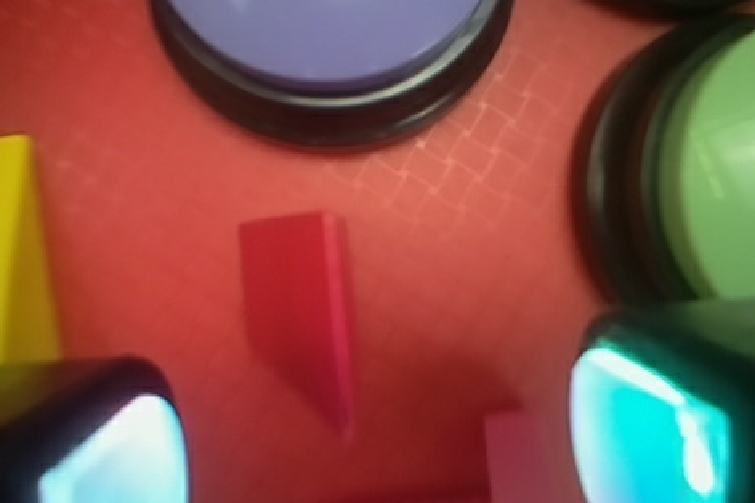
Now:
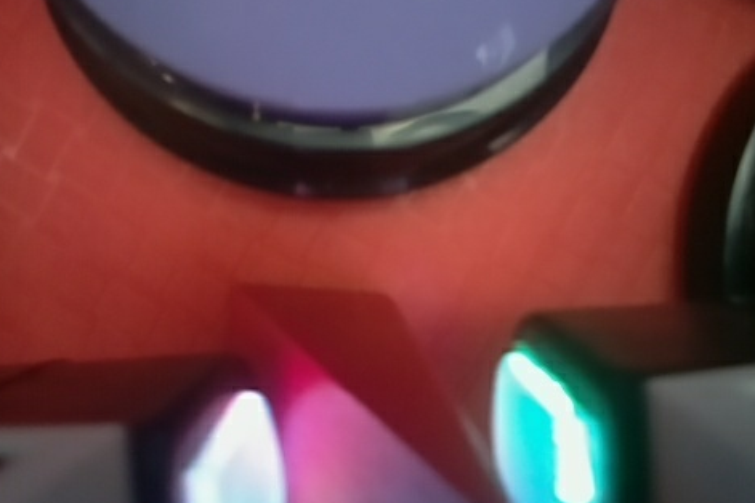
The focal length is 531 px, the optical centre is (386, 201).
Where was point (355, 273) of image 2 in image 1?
[342, 201]
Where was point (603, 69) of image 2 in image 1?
[511, 70]
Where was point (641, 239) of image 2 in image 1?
[539, 184]
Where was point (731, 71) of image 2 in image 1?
[603, 71]
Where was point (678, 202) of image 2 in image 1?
[565, 160]
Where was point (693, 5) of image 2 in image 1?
[575, 27]
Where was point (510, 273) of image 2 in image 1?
[447, 204]
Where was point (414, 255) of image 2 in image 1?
[381, 190]
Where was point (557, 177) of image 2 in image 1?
[478, 140]
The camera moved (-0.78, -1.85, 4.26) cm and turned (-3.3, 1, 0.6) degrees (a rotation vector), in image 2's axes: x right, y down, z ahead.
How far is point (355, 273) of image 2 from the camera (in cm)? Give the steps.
Same point in image 1: (342, 201)
Lens distortion: small
With the camera's turn undone = (342, 201) rotated by (3.3, -1, -0.6) degrees = (332, 171)
Shift in y = 171 - 273 = -102 px
Pixels from centre = 171 - 201 = -30 px
Depth = (focal length * move down - pixels from centre * move ahead) / shift = (531 * (-1.85) - (-30) * 4.26) / (-102) = (-982.35 - (-127.8)) / (-102) = -854.55 / (-102) = 8.4 cm
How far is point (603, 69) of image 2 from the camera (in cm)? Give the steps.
Same point in image 1: (511, 70)
Lens distortion: small
With the camera's turn undone = (511, 70) rotated by (3.3, -1, -0.6) degrees = (502, 36)
Shift in x = 502 - 603 = -101 px
Pixels from centre = 502 - 386 = 116 px
Depth = (focal length * move right - pixels from centre * move ahead) / shift = (531 * (-0.78) - 116 * 4.26) / (-101) = (-414.18 - 494.16) / (-101) = -908.34 / (-101) = 9.0 cm
